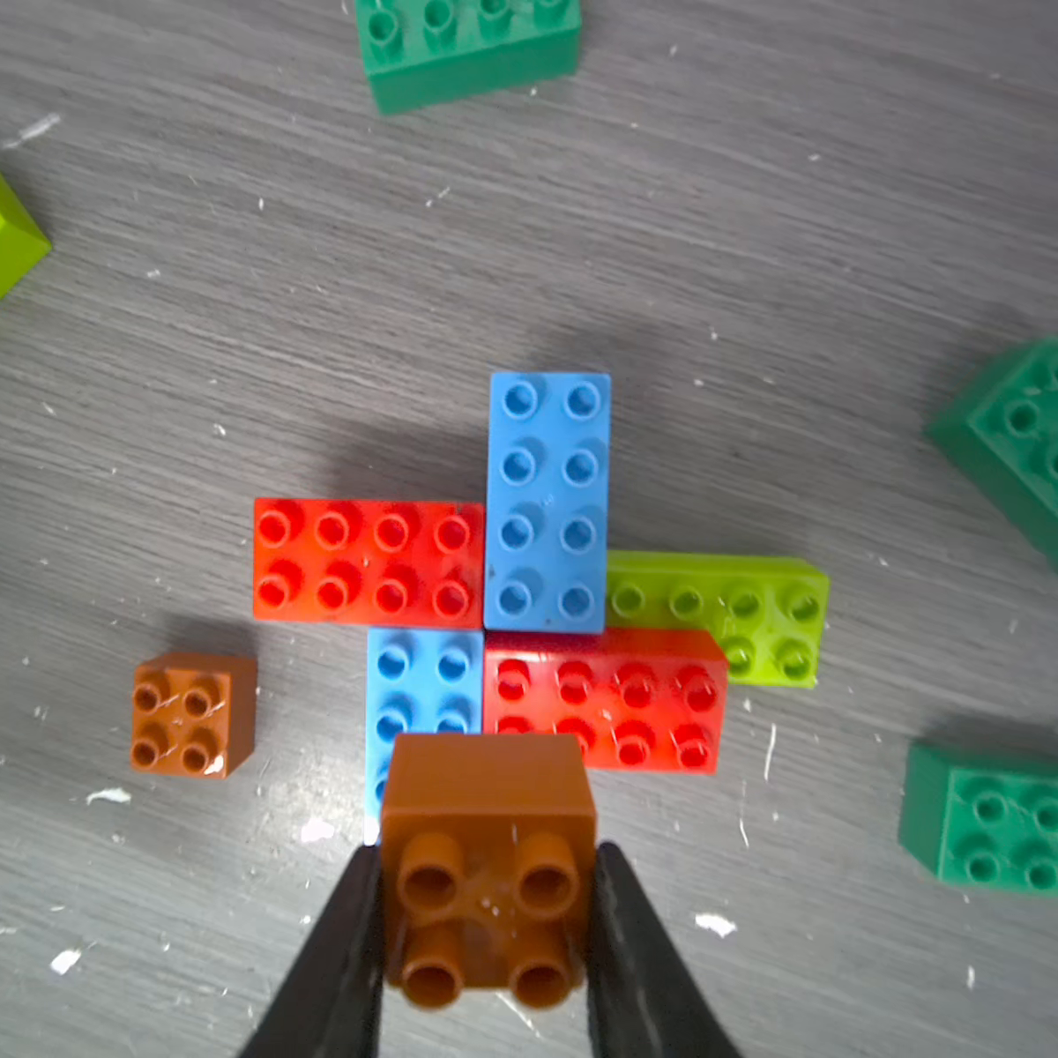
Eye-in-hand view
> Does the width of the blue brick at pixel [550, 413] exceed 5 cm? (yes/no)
No.
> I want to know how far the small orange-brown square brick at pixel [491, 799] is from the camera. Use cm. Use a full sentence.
In this image, the depth of the small orange-brown square brick at pixel [491, 799] is roughly 8.5 cm.
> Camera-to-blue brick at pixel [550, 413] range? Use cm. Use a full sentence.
The scene depth at the blue brick at pixel [550, 413] is 15.5 cm.
